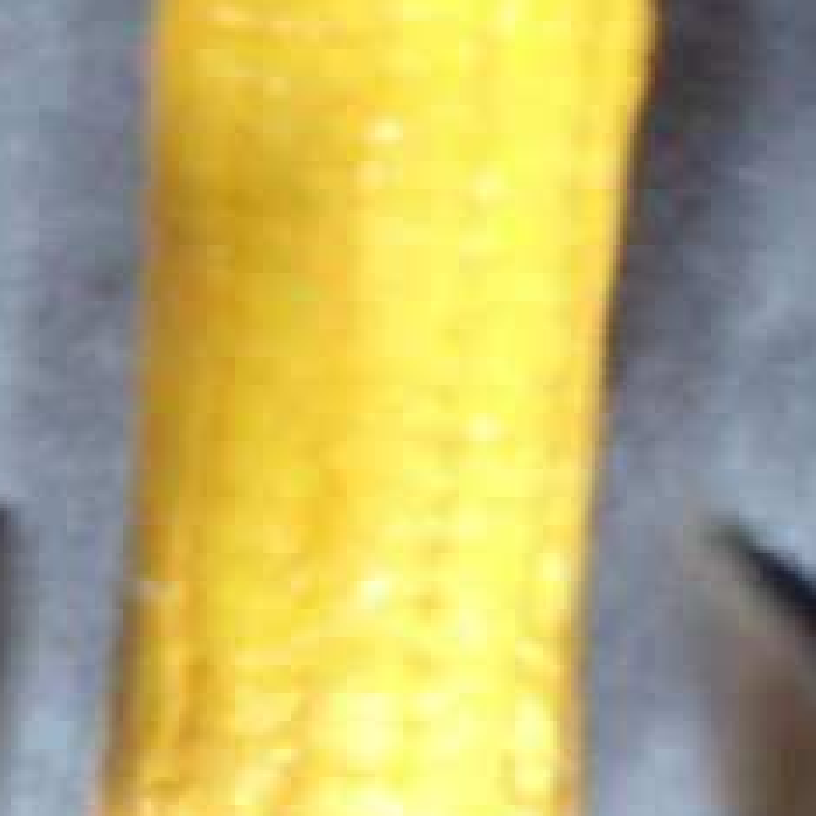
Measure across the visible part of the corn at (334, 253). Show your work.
True size ~ 3.7 cm
Endpoints: (149, 239), (613, 276)
Size in pixels = sqrt((613 - 149)**2 + (276 - 239)**2) = 465 px
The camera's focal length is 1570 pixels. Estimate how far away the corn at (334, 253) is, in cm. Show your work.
Distance = focal length * true size / size in pixels = 1570 * 3.7 / 465 = 12.5 cm
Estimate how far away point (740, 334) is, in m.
0.15
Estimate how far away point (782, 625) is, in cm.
11.1
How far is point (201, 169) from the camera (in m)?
0.12
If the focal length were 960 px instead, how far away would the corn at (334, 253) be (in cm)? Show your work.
Distance = focal length * true size / size in pixels = 960 * 3.7 / 465 = 7.6 cm
